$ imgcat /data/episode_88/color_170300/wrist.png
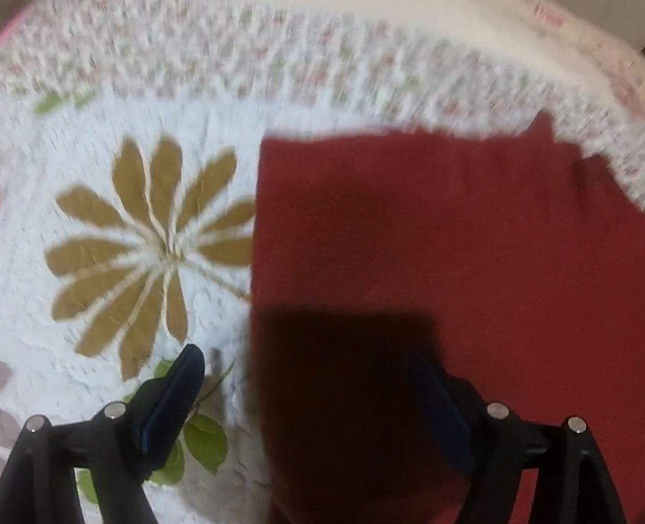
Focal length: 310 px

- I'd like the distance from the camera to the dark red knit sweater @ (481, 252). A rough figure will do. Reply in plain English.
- The dark red knit sweater @ (481, 252) lies at roughly 126mm from the camera.
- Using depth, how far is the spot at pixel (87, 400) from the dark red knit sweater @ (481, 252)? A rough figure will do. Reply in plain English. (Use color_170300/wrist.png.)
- distance from the spot at pixel (87, 400) to the dark red knit sweater @ (481, 252) is roughly 181mm
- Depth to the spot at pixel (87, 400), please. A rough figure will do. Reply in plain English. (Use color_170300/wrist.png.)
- The depth of the spot at pixel (87, 400) is 90mm.
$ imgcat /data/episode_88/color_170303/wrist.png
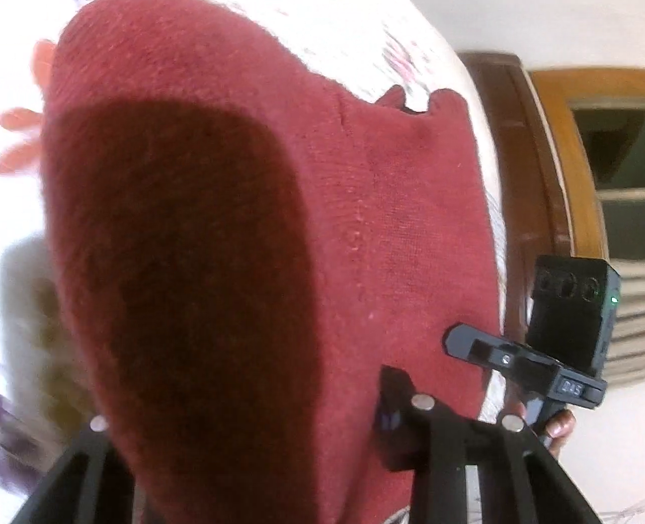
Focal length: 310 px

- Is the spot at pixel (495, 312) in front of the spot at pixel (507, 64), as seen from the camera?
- yes
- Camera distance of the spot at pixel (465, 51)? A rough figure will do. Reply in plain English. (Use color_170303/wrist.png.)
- The camera sees the spot at pixel (465, 51) at a depth of 1123mm.
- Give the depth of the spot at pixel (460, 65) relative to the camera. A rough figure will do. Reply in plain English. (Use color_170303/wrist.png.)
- The spot at pixel (460, 65) appears at a camera distance of 877mm.
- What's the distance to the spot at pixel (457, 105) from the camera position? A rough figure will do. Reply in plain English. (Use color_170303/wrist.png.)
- The range from the camera to the spot at pixel (457, 105) is 183mm.
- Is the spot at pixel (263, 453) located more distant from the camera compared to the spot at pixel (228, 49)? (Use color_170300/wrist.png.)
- no
